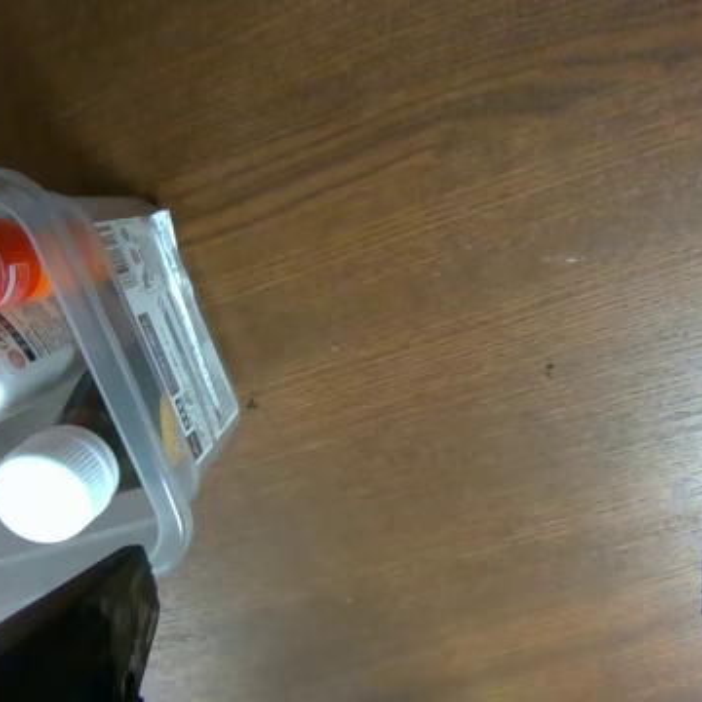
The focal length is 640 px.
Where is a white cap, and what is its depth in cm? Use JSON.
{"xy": [55, 476], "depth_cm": 17.6}
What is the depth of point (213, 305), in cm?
27.8
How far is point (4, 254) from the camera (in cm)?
17.8
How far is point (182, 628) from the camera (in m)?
0.33
